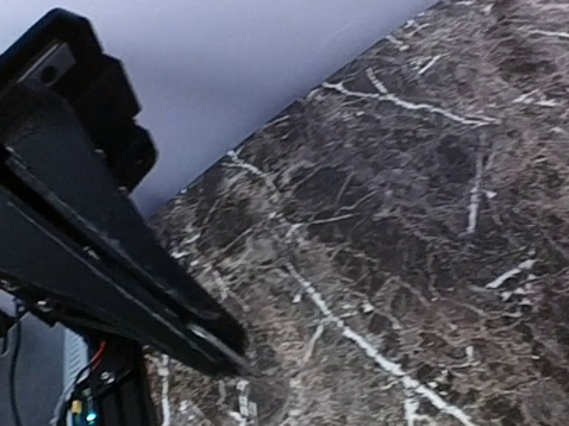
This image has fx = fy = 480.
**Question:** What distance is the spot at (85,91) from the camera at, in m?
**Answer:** 0.143 meters.

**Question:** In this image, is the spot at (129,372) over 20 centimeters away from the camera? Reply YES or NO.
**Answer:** YES.

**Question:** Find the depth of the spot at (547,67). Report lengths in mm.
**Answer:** 434 millimeters.

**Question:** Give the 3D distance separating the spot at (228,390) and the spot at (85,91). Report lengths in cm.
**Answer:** 30.6 centimeters.

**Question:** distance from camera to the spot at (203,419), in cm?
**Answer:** 37.5 centimeters.

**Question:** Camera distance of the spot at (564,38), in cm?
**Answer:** 45.0 centimeters.

